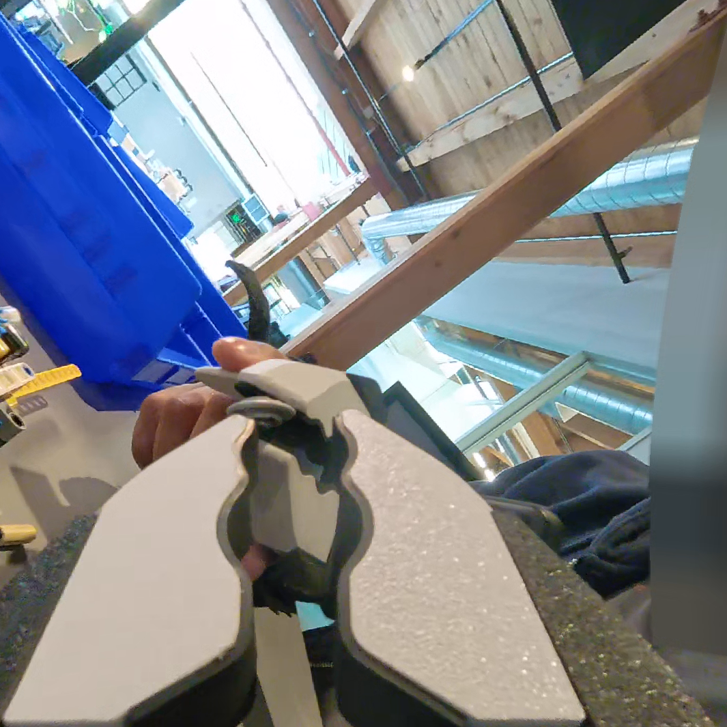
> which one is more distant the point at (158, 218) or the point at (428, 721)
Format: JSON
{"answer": "point at (158, 218)"}
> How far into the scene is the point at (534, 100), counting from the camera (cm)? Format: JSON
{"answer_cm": 412.2}
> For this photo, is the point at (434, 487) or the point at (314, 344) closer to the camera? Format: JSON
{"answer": "point at (434, 487)"}
